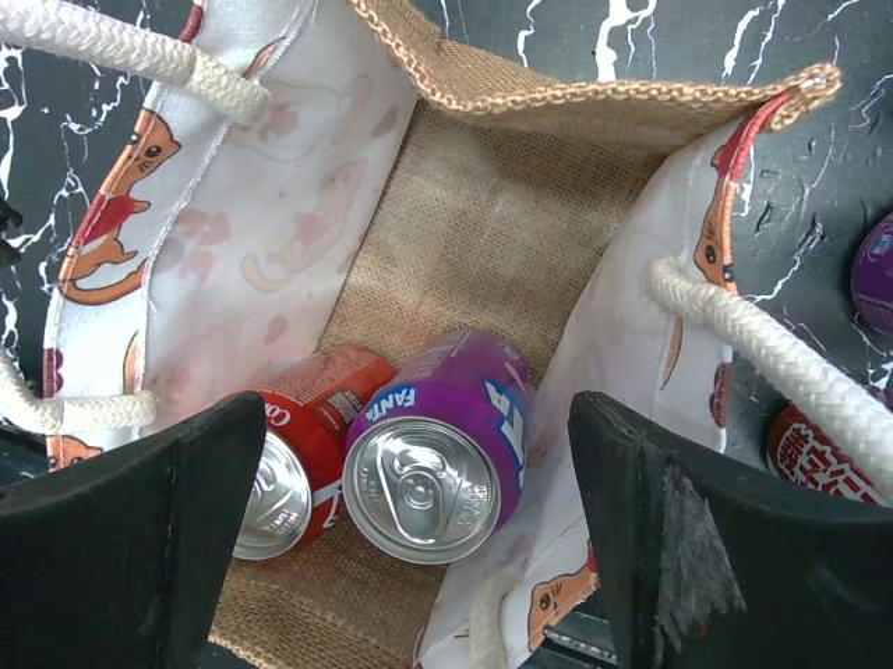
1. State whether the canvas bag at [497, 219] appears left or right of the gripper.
Right.
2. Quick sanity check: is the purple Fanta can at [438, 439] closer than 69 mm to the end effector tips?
Yep.
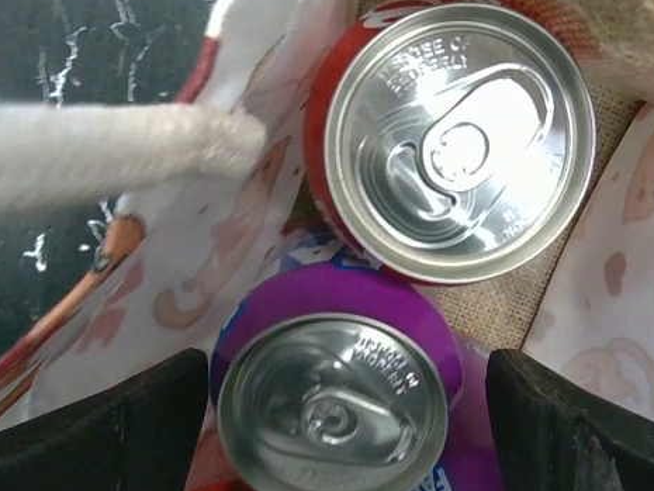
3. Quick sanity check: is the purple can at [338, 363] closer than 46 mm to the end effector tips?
Yep.
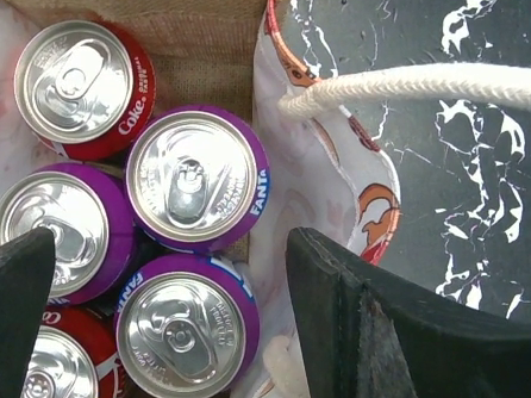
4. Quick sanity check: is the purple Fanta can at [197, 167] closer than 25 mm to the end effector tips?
Nope.
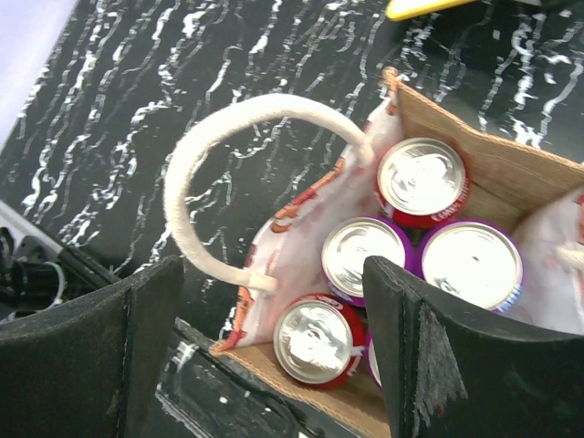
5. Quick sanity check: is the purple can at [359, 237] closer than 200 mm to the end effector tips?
Yep.
